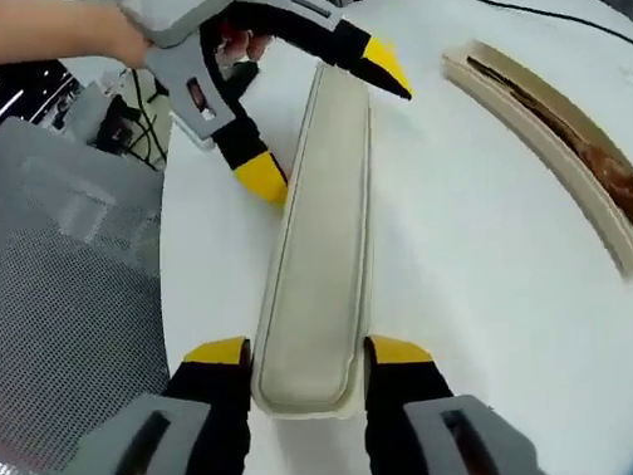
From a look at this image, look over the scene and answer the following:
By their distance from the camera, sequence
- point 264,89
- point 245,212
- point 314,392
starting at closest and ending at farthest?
point 314,392
point 245,212
point 264,89

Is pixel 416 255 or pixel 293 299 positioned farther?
pixel 416 255

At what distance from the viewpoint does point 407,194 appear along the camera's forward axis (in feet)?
0.55

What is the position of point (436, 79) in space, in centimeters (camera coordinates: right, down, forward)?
(11.6, -14.5, 19.8)

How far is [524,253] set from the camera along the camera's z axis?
120 millimetres

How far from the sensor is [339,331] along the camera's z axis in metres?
0.11

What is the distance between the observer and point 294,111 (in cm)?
25.2

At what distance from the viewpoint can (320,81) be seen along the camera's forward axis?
16.9cm

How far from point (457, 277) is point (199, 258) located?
0.20 m

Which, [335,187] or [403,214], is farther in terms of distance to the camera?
[403,214]

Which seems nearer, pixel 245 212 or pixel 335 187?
pixel 335 187

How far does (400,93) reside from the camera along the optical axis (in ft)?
0.50

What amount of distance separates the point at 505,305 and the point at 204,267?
0.727 feet

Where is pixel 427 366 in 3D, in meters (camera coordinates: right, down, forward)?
(0.041, 0.047, 0.082)

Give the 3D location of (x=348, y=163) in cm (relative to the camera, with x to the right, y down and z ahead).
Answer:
(1.9, -4.3, 15.0)

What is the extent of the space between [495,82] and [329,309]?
0.739ft

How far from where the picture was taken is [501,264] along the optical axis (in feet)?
0.41

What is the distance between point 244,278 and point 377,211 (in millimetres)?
106

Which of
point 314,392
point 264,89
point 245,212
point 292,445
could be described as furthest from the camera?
point 264,89

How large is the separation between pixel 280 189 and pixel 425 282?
95mm

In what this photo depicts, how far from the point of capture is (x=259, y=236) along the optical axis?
0.20 m

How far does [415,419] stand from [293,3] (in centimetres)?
19.3

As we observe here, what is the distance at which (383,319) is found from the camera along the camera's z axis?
14.2 centimetres
